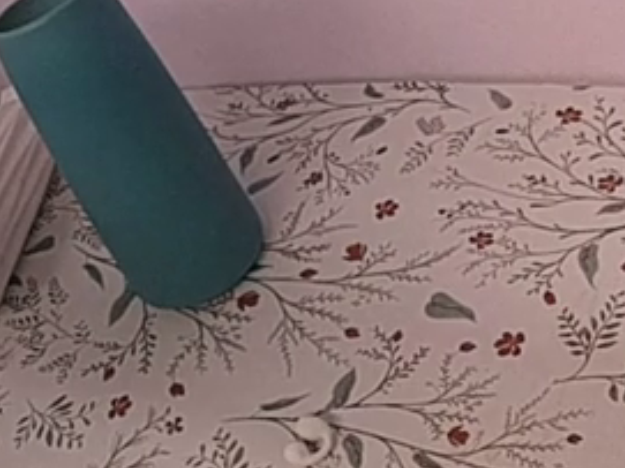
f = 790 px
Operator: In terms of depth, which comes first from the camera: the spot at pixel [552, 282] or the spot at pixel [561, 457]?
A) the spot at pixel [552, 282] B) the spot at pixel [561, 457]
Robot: B) the spot at pixel [561, 457]
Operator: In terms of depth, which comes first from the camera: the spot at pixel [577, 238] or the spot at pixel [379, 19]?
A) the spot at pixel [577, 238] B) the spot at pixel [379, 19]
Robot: A) the spot at pixel [577, 238]
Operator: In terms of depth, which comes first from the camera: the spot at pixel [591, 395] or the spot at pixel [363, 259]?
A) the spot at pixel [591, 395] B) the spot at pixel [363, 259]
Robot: A) the spot at pixel [591, 395]
